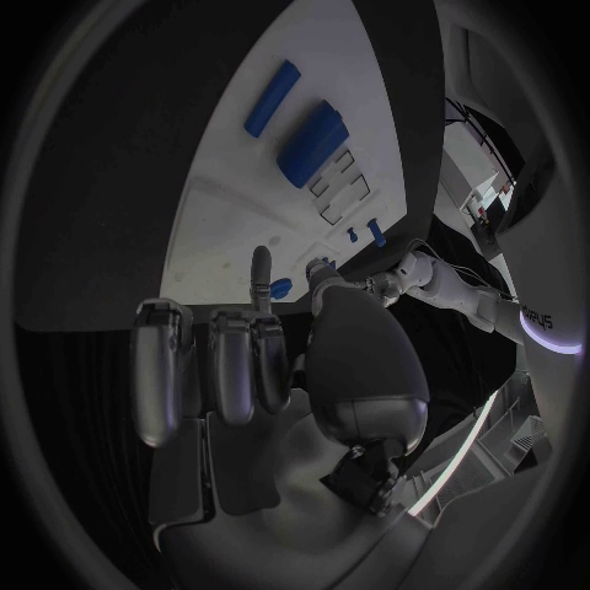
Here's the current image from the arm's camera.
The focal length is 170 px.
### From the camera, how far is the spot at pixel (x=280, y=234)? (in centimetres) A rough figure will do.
Close to 21cm.

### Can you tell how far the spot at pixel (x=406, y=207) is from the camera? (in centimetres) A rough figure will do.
About 29cm from the camera.

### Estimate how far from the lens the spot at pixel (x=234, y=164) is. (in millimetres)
Approximately 124mm.

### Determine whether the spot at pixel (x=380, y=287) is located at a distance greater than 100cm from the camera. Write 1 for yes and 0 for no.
0

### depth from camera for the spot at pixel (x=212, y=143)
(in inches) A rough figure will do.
Looks like 4in.

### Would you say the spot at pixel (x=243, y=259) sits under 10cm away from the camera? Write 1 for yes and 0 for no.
0

